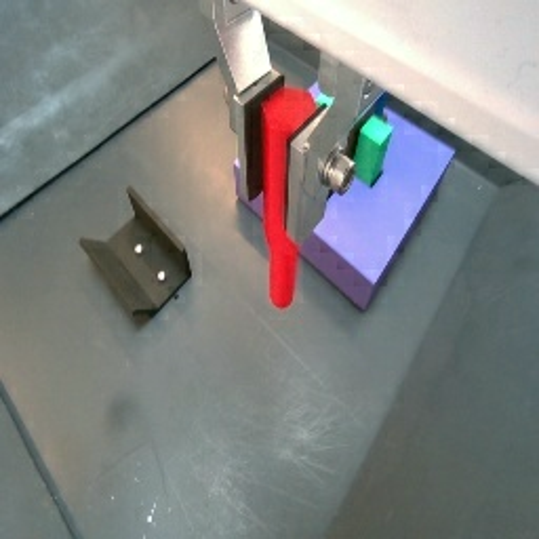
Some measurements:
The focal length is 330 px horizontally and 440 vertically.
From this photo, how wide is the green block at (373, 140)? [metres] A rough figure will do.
0.04 meters

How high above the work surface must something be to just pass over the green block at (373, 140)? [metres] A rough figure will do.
0.11 meters

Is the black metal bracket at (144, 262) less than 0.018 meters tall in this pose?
no

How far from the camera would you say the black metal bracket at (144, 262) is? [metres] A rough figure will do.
0.45 meters

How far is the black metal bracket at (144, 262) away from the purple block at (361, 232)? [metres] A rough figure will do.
0.29 meters

